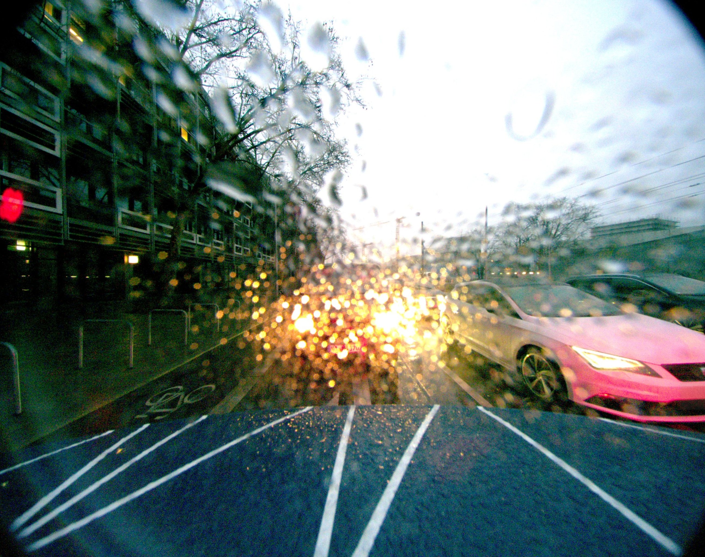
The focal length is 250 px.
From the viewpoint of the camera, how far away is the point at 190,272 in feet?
76.1

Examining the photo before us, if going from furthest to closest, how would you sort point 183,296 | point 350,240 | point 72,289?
1. point 350,240
2. point 183,296
3. point 72,289

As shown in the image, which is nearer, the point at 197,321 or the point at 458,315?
the point at 458,315

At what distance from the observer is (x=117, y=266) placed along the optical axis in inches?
620

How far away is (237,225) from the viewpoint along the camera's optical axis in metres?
29.3

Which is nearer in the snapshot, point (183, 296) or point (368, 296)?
point (368, 296)

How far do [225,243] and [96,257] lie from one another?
1020 cm

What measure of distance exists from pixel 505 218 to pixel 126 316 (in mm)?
66034

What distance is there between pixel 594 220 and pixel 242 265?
244 feet

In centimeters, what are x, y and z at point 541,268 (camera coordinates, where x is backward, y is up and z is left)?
(-6530, 342, -4936)

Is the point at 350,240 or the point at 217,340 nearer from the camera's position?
the point at 217,340

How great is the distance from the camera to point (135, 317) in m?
10.6

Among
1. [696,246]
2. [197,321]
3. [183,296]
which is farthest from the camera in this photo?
[696,246]

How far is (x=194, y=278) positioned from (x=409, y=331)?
21.9 m

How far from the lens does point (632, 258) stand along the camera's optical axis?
36.3 meters

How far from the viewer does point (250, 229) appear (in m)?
33.4

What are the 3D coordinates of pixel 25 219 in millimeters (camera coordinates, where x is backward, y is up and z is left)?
(-10580, 2629, 14029)

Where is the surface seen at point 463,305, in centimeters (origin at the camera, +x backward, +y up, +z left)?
(-506, -49, -223)

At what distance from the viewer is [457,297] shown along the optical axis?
549cm

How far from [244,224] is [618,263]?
55.5 m

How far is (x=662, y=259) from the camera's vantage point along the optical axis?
108 feet

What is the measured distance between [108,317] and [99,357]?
6.66 m

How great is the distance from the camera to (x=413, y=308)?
32.1ft
